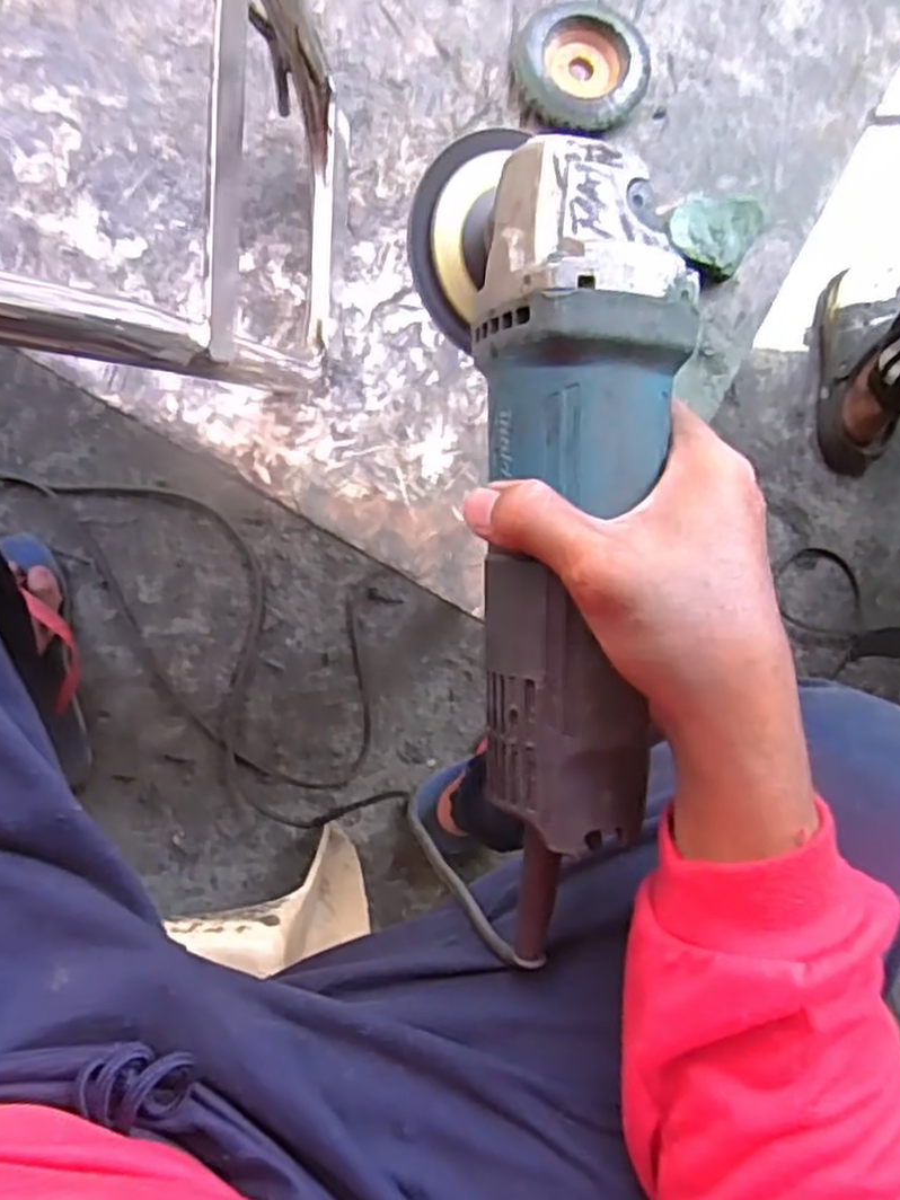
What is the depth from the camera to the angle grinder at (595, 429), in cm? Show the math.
Opposite edges: (486, 131), (538, 965)
True size across the line of sight ≈ 29.8 cm
Size in pixels = √((538 − 486)² + (965 − 131)²) = 836 px
Focal length ≈ 820 px
Distance from the camera = focal length × true size / size in pixels = 820 × 29.8 / 836 = 29.2 cm
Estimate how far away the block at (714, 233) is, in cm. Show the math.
Opposite edges: (664, 223), (764, 223)
True size across the line of sight ≈ 6.1 cm
Size in pixels = 764 − 664 = 100 px
Distance from the camera = focal length × true size / size in pixels = 820 × 6.1 / 100 = 50.0 cm
